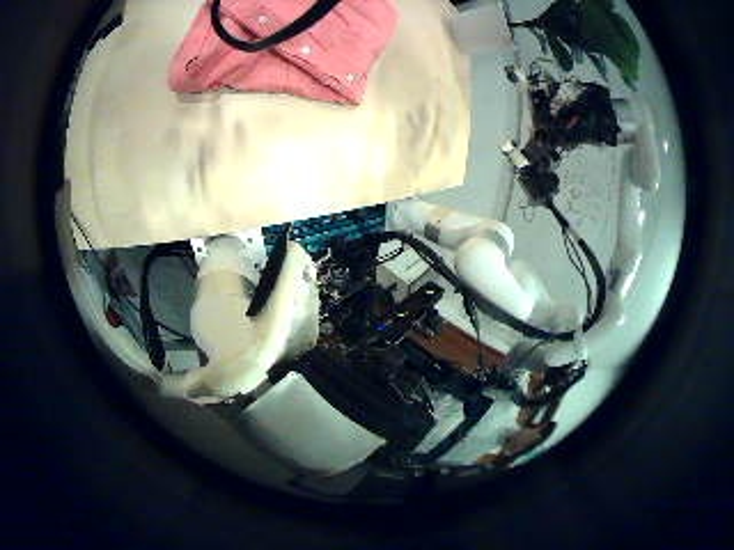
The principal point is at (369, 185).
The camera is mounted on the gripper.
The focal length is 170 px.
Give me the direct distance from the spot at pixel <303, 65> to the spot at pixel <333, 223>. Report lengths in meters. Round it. 0.33m
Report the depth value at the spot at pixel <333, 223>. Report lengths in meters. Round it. 0.41m
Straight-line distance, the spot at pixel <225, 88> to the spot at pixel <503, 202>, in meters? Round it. 1.24m
